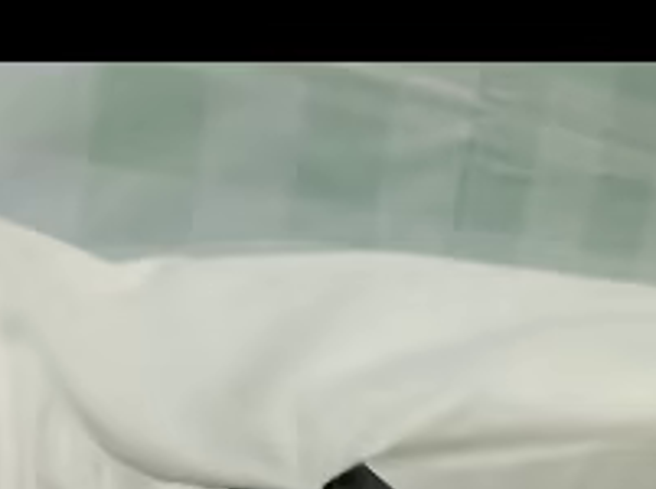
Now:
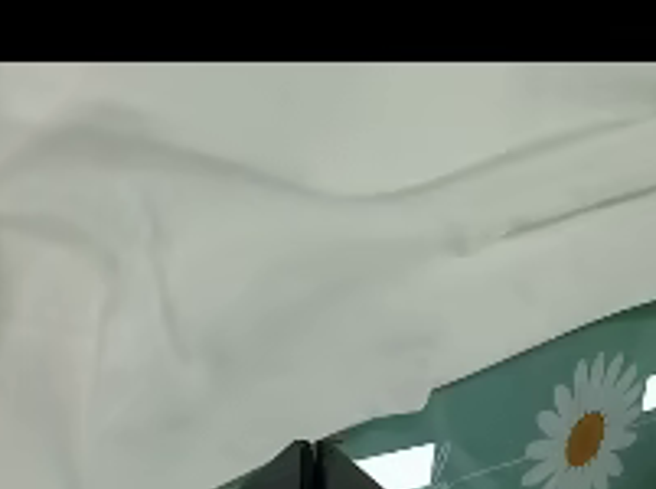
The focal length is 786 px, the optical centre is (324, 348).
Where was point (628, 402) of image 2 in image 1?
out of view
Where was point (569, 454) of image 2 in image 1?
out of view
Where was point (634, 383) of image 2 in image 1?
out of view
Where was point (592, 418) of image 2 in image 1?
out of view
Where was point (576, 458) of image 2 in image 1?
out of view
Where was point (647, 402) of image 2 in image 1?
out of view
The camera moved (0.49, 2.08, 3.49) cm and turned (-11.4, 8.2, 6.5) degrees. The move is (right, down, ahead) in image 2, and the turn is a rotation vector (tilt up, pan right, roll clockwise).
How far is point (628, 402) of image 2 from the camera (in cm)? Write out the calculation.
Match in image 1: out of view, so can't triangulate
Depth ≈ 51.7 cm
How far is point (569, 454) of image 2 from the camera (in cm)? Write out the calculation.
Match in image 1: out of view, so can't triangulate
Depth ≈ 49.4 cm
